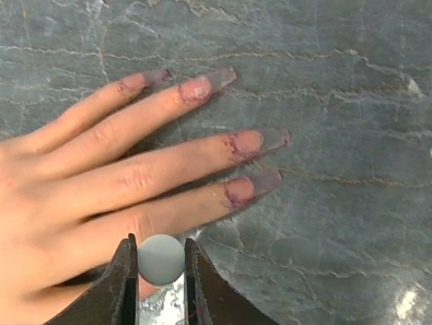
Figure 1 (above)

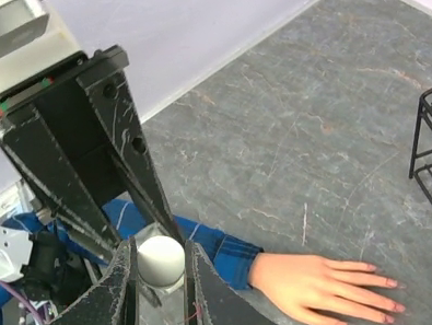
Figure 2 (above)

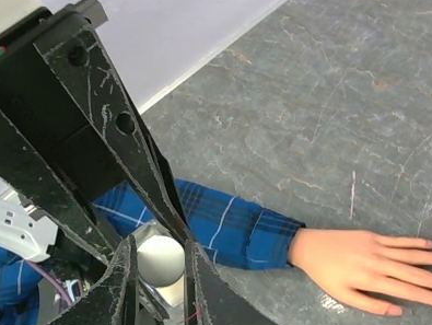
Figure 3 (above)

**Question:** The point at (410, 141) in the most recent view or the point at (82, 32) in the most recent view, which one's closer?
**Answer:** the point at (82, 32) in the most recent view

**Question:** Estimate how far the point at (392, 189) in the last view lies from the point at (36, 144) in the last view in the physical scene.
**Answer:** 48.0 cm

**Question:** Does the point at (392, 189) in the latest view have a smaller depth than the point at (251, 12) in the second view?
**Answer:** yes

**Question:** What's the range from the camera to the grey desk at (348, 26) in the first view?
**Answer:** 17.3 cm

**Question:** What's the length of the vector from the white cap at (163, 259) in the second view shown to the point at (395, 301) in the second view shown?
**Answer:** 49.5 cm

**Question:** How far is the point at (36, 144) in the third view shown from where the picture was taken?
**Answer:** 18.6 cm

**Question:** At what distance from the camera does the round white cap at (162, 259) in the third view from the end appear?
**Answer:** 12.7 cm

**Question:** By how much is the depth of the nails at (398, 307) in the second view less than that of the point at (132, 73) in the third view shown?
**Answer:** 29.8 cm

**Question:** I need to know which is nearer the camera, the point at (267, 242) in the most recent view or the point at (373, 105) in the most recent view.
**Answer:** the point at (267, 242) in the most recent view

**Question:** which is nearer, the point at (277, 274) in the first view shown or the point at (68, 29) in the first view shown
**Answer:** the point at (277, 274) in the first view shown

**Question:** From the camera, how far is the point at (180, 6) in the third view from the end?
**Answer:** 19.4 cm

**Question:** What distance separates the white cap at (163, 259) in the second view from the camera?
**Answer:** 12.8 cm

